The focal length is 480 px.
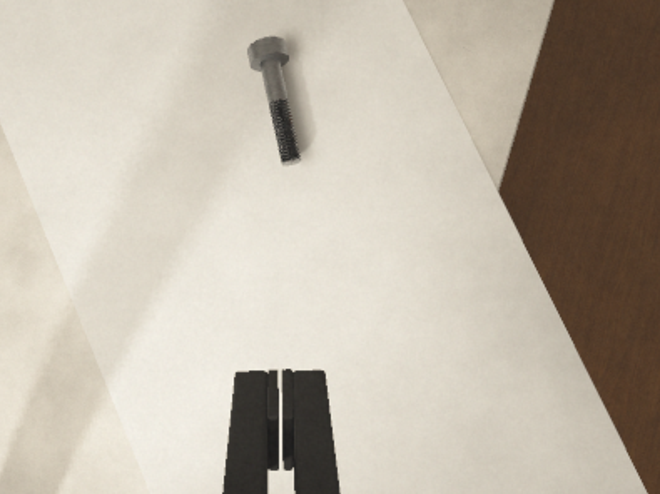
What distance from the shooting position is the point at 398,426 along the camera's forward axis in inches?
14.61

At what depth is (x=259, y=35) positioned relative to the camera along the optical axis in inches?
14.78

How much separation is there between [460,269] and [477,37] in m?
0.18

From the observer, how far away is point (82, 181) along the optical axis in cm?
36.4

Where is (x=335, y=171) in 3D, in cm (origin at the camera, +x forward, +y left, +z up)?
(37.5, -0.3, 6.0)

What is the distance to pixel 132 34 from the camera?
1.214ft

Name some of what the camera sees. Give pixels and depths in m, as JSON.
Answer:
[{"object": "bolt", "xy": [269, 62], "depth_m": 0.352}]

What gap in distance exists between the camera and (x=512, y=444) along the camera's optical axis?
14.77 inches

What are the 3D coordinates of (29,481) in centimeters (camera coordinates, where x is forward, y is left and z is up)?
(35.6, 23.0, -17.9)

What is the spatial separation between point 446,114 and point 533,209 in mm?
1053

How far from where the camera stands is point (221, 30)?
0.37 metres

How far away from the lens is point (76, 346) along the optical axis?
0.36m

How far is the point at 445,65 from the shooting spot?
0.38m
